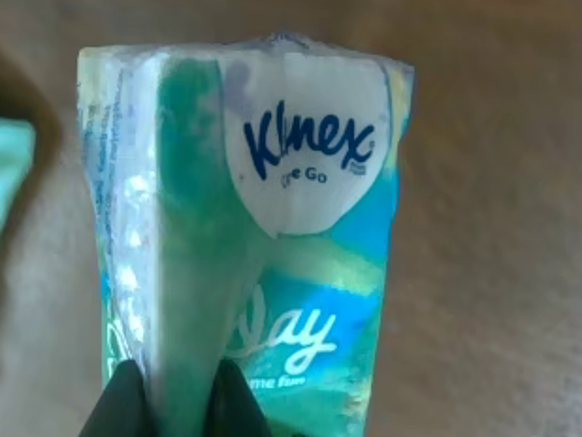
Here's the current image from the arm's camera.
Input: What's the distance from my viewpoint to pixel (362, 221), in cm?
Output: Approximately 9.2 centimeters.
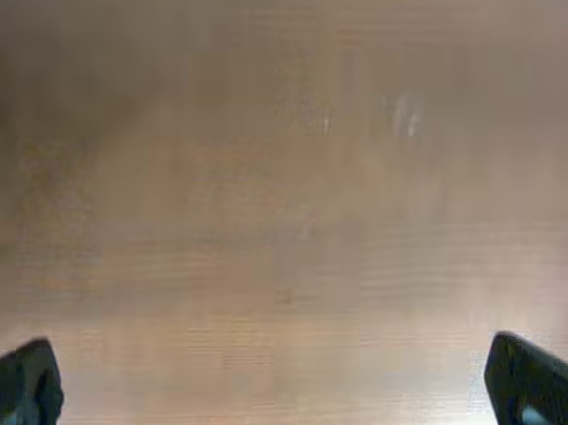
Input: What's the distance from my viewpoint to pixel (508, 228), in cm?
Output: Approximately 27.4 centimeters.
